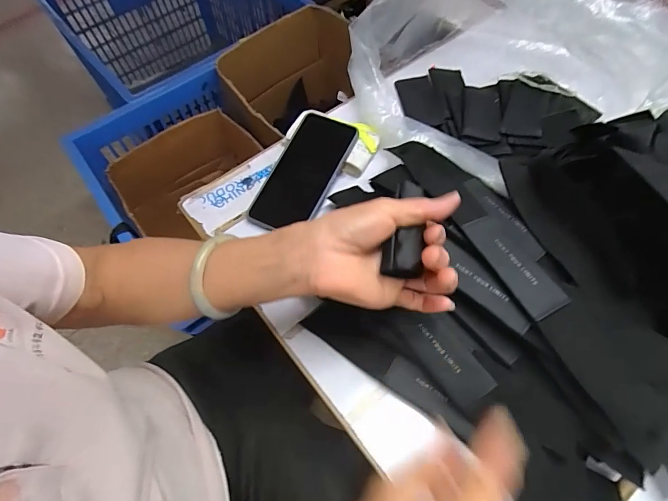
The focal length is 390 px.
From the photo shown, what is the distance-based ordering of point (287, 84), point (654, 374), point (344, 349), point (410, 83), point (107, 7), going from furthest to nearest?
point (107, 7) → point (287, 84) → point (410, 83) → point (344, 349) → point (654, 374)

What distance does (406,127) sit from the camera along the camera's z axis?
0.485 meters

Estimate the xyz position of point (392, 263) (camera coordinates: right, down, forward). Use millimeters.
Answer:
(43, 9, 286)

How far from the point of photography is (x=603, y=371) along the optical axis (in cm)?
31.0

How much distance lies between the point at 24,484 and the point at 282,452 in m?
0.290

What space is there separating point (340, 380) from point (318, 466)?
0.124 m

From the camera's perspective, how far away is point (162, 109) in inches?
40.85

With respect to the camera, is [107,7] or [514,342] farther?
[107,7]

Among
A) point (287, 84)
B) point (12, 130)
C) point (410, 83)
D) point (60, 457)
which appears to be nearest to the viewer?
point (60, 457)

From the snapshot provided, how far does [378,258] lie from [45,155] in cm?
222.3

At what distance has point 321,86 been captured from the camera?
1.209m

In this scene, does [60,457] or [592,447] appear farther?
[592,447]

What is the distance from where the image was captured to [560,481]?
318 mm

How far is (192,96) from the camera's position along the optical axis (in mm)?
1069

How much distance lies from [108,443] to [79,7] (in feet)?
5.462

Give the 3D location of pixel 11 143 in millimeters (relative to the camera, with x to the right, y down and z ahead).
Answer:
(-1542, -509, 1875)

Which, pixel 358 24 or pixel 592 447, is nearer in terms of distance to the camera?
pixel 592 447

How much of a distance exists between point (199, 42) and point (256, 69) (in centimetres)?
78.8

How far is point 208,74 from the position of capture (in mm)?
1027

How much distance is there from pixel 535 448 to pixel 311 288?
23.3cm

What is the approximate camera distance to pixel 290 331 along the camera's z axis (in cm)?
41.0

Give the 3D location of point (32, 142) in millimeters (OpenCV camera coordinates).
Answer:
(-1461, -521, 1902)

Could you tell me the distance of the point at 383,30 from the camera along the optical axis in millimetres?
522
